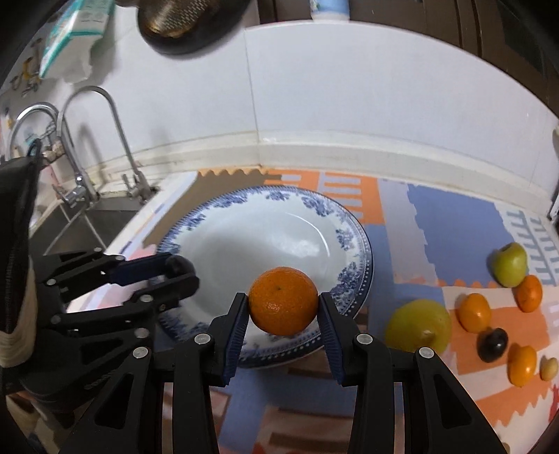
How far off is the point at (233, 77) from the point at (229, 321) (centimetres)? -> 34.1
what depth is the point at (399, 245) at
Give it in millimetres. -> 199
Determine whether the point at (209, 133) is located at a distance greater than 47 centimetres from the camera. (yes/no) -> no
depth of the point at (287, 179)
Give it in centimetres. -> 30.3
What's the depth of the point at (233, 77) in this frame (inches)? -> 10.2
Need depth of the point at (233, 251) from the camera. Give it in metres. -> 0.210
